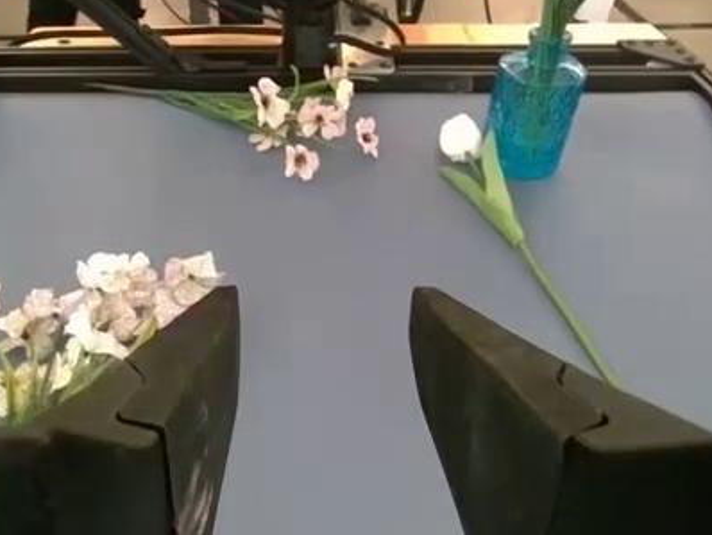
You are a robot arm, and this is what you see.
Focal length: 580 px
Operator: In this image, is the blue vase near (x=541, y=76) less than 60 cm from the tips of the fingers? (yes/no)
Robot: yes
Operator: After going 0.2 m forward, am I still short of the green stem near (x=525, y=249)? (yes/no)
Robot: yes
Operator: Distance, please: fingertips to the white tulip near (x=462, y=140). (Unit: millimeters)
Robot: 390
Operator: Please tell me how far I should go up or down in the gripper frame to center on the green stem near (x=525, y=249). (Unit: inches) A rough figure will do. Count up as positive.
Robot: -4
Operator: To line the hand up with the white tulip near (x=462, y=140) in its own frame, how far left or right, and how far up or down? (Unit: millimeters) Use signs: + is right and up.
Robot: (+141, -51)
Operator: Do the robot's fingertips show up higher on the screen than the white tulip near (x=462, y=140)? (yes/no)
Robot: no
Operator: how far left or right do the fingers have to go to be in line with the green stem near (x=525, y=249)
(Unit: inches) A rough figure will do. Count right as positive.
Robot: +6
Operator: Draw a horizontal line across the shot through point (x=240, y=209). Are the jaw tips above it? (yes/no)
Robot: no
